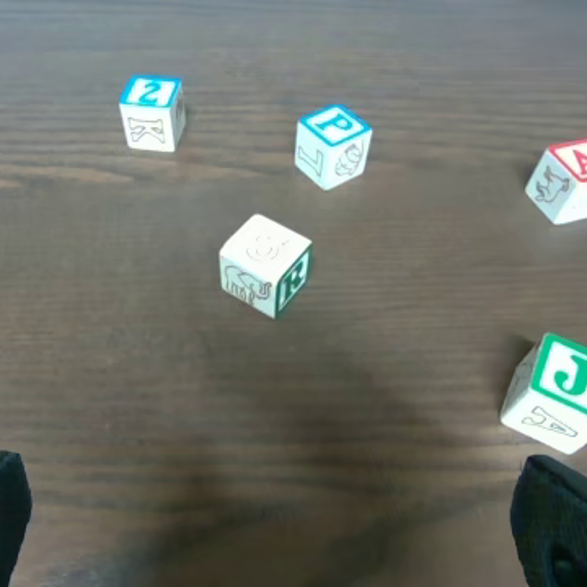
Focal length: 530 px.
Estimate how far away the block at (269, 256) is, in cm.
24.3
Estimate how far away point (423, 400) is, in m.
0.223
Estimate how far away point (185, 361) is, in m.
0.231
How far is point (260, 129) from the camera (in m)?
0.328
